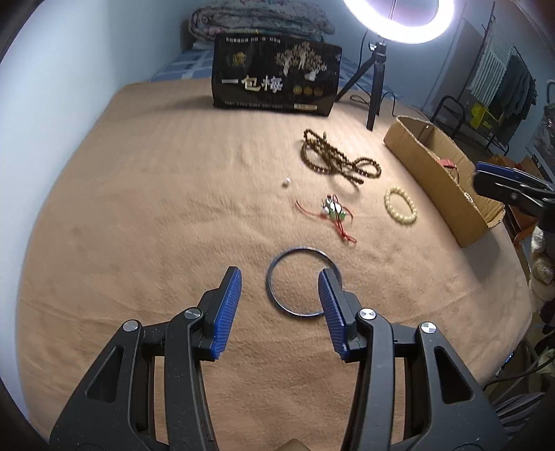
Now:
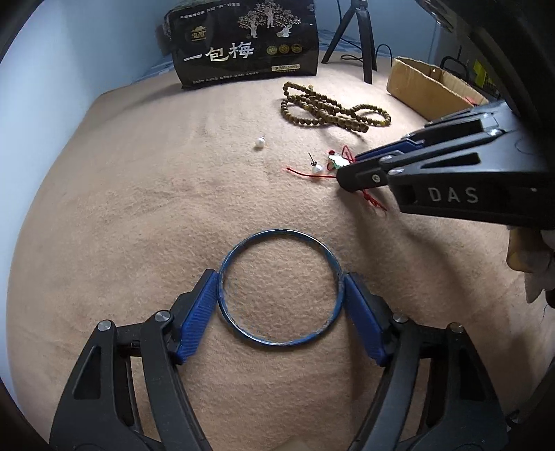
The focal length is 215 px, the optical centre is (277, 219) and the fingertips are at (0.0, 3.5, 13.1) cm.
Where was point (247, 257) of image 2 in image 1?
[280, 263]
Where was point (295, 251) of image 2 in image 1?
[309, 262]
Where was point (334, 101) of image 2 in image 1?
[342, 153]
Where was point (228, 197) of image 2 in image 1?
[266, 221]
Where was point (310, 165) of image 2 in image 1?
[321, 206]
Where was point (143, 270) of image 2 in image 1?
[203, 264]
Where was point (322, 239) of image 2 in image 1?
[327, 256]
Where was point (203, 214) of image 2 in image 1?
[249, 230]
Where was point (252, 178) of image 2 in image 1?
[282, 210]
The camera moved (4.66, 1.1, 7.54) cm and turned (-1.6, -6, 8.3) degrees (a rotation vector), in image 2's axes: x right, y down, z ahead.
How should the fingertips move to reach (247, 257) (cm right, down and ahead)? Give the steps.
In image 1: (280, 263)
Lens distortion: small
With the camera's turn undone = (280, 263) rotated by (1.6, 6, -8.3) degrees = (308, 255)
Disparity in x = 308 - 247 = 61 px
Pixels from centre = 308 - 277 = 31 px
Depth = (focal length * move right - pixels from centre * move ahead) / disparity = (215 * 4.66 - 31 * 7.54) / 61 = (1001.9 - 233.74) / 61 = 768.16 / 61 = 12.6 cm
Right of the camera = (x - centre x) * depth / focal length = (247 - 277) * 12.6 / 215 = -1.8 cm
Down from the camera = (y - centre y) * depth / focal length = (257 - 219) * 12.6 / 215 = 2.2 cm
From the fingertips = (right, down, depth) - fingertips = (-1.8, 2.2, 12.6) - (0.0, 3.5, 13.1) = (-1.8, -1.3, -0.5) cm
Between the fingers? maybe
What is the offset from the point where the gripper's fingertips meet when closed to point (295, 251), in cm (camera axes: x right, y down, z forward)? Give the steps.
In image 1: (309, 262)
Lens distortion: small
With the camera's turn undone = (309, 262) rotated by (1.6, 6, -8.3) degrees = (338, 250)
Disparity in x = 338 - 295 = 43 px
Pixels from centre = 338 - 277 = 61 px
Depth = (focal length * move right - pixels from centre * move ahead) / disparity = (215 * 4.66 - 61 * 7.54) / 43 = (1001.9 - 459.94) / 43 = 541.96 / 43 = 12.6 cm
Right of the camera = (x - centre x) * depth / focal length = (295 - 277) * 12.6 / 215 = 1.1 cm
Down from the camera = (y - centre y) * depth / focal length = (251 - 219) * 12.6 / 215 = 1.9 cm
From the fingertips = (right, down, depth) - fingertips = (1.1, 1.9, 12.6) - (0.0, 3.5, 13.1) = (1.1, -1.6, -0.5) cm
Between the fingers? maybe
